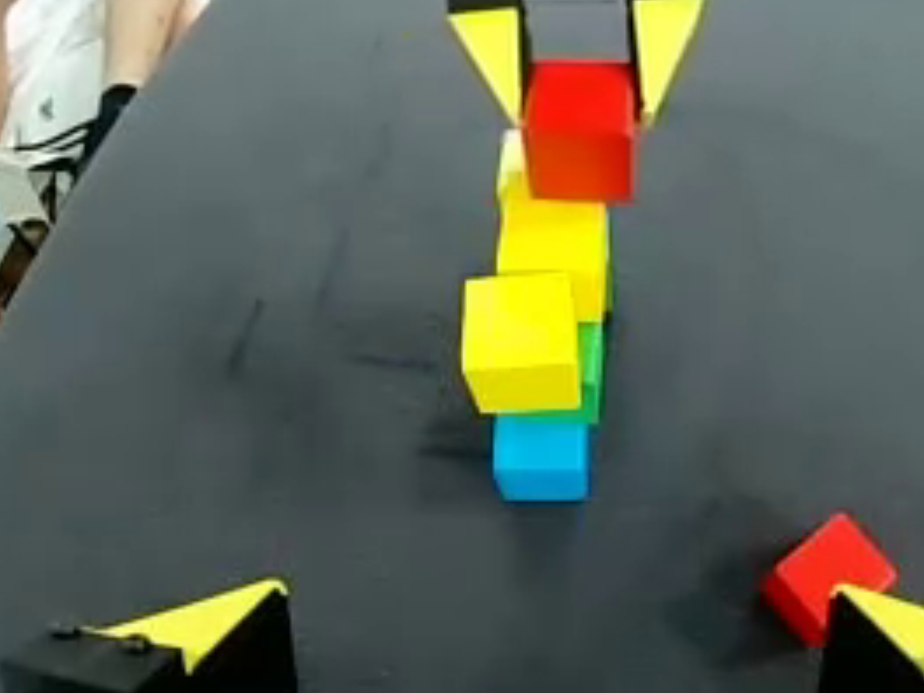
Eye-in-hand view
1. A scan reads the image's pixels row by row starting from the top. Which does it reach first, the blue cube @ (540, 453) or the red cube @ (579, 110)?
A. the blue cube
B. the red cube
B
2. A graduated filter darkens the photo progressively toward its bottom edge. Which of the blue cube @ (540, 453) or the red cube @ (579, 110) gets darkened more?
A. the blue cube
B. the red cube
A
